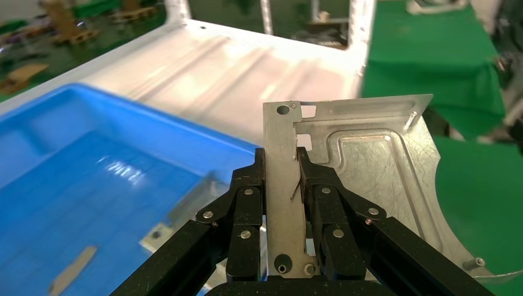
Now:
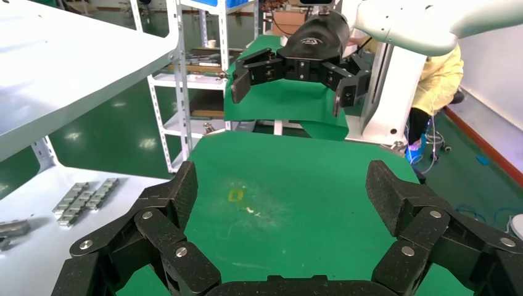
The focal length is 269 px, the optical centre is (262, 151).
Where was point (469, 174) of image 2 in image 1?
out of view
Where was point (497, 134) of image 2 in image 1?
out of view
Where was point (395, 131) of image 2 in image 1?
out of view
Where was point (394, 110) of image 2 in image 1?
out of view
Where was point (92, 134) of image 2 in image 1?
hidden
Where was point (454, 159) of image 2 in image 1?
out of view
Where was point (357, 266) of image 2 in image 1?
out of view
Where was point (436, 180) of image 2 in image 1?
out of view
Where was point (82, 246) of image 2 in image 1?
on the gripper
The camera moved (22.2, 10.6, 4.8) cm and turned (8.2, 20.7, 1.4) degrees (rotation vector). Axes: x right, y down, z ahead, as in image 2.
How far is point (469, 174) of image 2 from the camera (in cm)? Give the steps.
Match in image 1: out of view, so can't triangulate
Depth: about 206.7 cm
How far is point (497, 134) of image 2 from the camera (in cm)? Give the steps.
Match in image 1: out of view, so can't triangulate
Depth: about 224.9 cm
